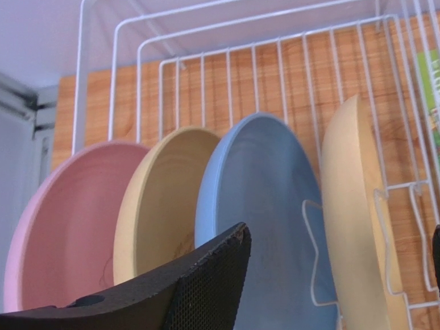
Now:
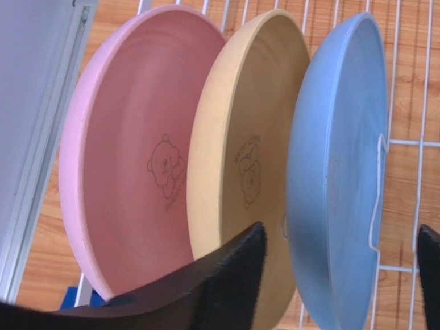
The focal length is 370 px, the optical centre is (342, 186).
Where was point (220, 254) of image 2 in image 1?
on the gripper
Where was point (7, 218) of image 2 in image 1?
out of view
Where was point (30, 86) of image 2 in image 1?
[7, 221]
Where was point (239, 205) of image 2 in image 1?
hidden
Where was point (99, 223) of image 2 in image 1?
out of view
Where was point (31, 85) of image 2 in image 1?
[7, 220]
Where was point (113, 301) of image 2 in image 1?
on the gripper
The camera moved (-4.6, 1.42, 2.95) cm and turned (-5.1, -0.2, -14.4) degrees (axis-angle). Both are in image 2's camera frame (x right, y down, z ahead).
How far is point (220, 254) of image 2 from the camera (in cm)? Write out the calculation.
Same point in image 1: it moves with the camera, so can't triangulate
Depth ≈ 10.7 cm
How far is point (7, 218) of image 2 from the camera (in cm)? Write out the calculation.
Same point in image 1: out of view, so can't triangulate
Depth ≈ 38.7 cm
